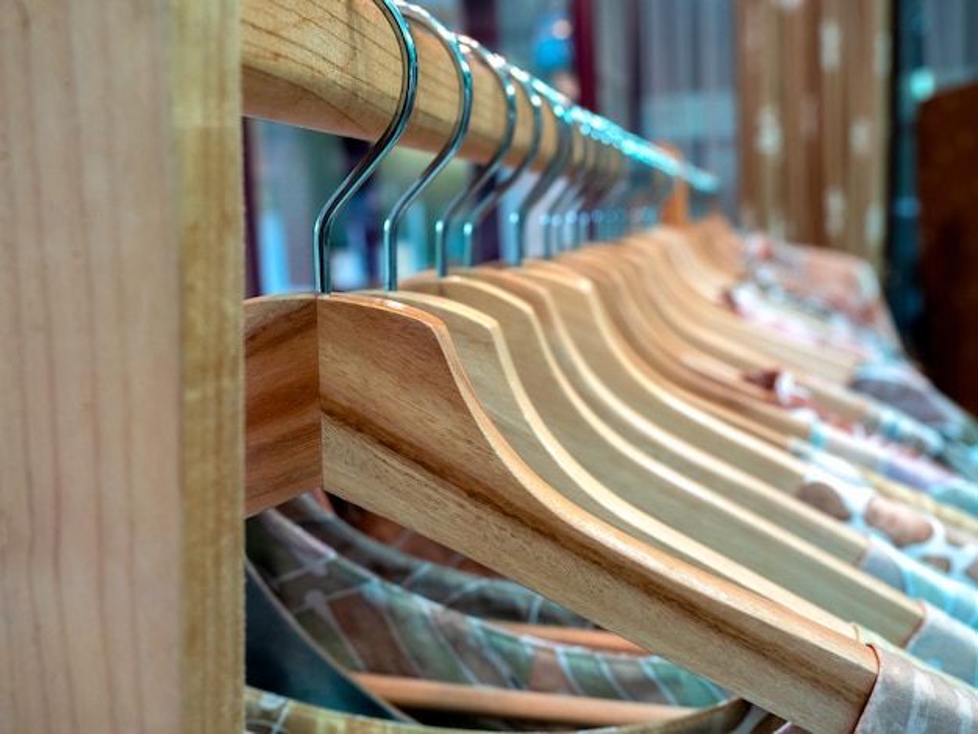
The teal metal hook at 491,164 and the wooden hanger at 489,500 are 19.1 cm apart.
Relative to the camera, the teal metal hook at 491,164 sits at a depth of 60.9 cm.
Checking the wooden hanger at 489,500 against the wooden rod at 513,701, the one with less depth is the wooden hanger.
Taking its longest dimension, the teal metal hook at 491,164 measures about 8.7 cm.
